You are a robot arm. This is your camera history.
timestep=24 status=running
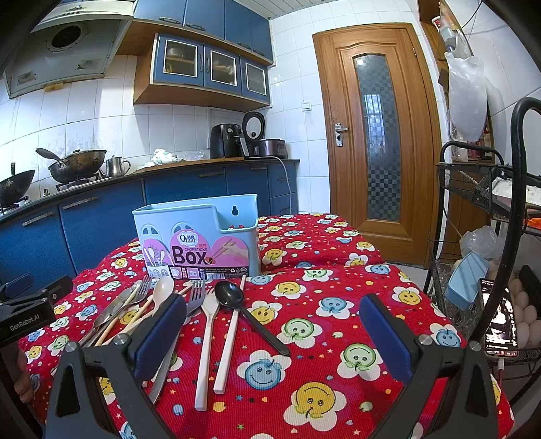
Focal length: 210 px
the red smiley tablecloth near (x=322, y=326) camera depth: 17 cm.
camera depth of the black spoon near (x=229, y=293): 21 cm.
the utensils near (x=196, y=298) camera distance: 22 cm.
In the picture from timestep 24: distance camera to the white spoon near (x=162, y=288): 23 cm.
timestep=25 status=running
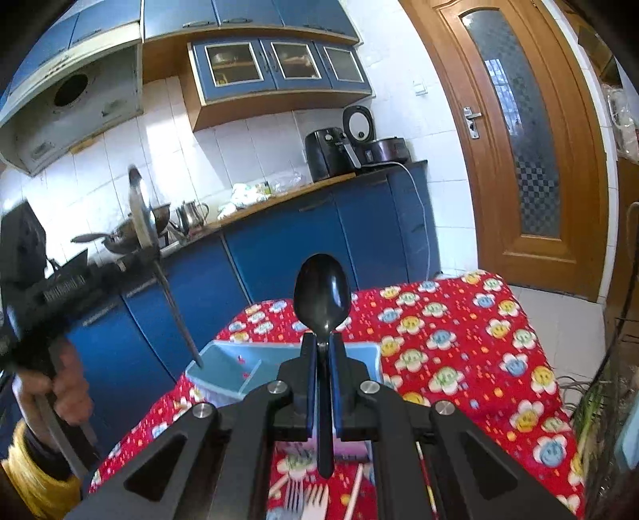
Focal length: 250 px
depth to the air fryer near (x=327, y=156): 114 cm.
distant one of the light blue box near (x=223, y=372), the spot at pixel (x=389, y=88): The spot at pixel (x=389, y=88).
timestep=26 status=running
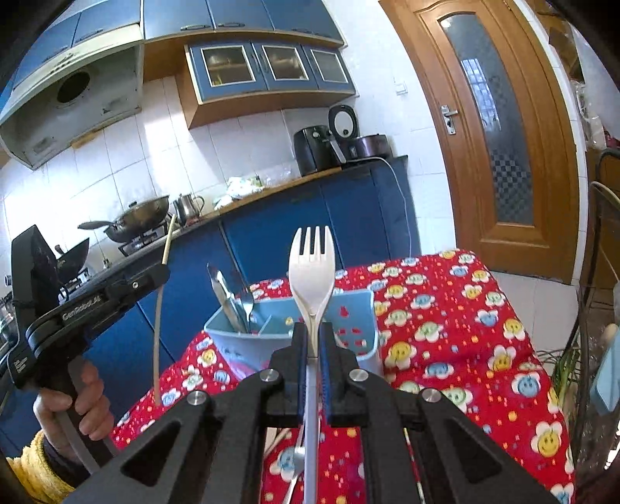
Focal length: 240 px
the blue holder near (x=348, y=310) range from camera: 25 cm.
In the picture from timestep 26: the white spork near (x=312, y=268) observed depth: 13 cm.
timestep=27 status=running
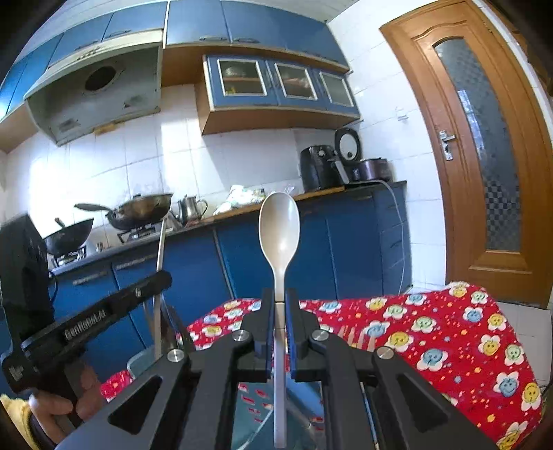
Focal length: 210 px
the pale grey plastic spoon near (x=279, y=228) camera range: 15 cm.
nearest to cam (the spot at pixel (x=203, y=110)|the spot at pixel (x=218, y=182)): The spot at pixel (x=203, y=110).
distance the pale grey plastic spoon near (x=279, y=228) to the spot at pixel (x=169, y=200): 84 cm.
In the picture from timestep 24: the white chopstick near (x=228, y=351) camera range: 14 cm.
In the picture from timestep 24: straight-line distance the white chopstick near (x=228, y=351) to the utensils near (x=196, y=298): 10 cm.
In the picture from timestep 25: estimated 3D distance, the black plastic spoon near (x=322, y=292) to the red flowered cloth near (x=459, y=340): 25 cm.
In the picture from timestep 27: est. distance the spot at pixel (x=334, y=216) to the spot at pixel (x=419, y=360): 81 cm.
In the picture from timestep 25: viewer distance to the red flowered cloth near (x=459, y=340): 28 cm.
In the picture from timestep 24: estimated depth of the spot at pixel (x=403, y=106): 109 cm.
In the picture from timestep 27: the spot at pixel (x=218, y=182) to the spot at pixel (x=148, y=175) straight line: 42 cm.
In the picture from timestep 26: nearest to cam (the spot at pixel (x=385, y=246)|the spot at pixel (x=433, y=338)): The spot at pixel (x=433, y=338).
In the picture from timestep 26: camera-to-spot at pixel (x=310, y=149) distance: 118 cm.
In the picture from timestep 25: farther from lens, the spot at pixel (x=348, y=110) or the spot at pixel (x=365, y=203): The spot at pixel (x=348, y=110).
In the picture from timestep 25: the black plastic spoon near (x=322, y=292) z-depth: 12 cm.
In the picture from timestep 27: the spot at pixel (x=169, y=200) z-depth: 82 cm.
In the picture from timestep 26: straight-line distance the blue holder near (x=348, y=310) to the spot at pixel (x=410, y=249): 143 cm.
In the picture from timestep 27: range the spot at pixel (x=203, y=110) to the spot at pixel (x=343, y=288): 121 cm.
